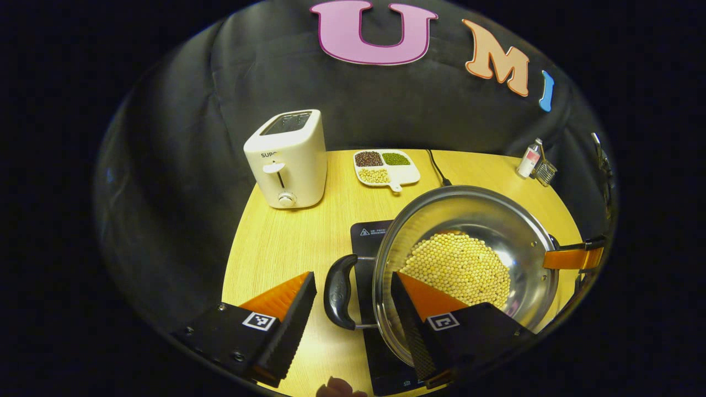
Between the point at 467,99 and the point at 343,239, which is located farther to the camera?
the point at 467,99

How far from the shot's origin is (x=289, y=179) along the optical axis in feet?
0.888

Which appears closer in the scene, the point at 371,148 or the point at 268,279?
the point at 268,279

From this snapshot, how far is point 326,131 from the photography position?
432mm

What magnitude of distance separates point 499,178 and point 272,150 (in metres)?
0.631

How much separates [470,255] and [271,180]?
32.8 cm

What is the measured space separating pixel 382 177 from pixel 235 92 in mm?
452

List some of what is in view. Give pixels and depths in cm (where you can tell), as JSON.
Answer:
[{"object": "black induction cooktop", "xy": [368, 286]}, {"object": "yellow wooden table", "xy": [287, 243], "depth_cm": 26.4}]

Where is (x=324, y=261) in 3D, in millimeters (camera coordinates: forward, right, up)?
(244, -43, -97)

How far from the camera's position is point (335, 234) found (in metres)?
0.282

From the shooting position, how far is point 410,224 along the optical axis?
18.4 cm

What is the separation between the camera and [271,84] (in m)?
0.293

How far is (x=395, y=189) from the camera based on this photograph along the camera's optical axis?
1.147 ft

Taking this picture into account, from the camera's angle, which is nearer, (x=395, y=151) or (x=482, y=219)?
(x=482, y=219)

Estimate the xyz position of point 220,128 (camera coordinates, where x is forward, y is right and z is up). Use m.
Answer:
(0.342, -0.369, 0.237)

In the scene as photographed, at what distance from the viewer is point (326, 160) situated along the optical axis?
399 millimetres

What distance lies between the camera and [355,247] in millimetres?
253

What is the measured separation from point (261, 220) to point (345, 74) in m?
0.406
